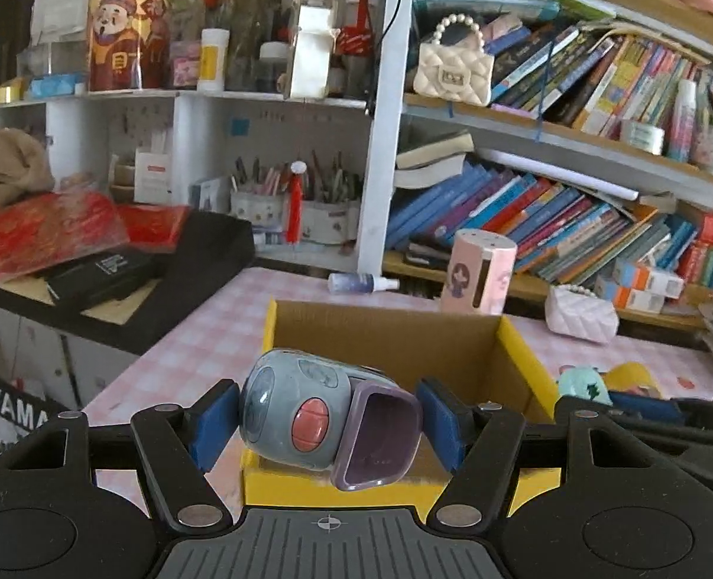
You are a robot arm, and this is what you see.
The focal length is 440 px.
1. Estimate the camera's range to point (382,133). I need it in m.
0.671 meters
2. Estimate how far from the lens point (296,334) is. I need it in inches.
16.8 inches
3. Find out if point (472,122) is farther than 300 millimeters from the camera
yes
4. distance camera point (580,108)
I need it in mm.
674 millimeters
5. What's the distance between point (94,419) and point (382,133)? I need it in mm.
570 millimeters
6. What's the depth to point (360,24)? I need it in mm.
702 millimeters
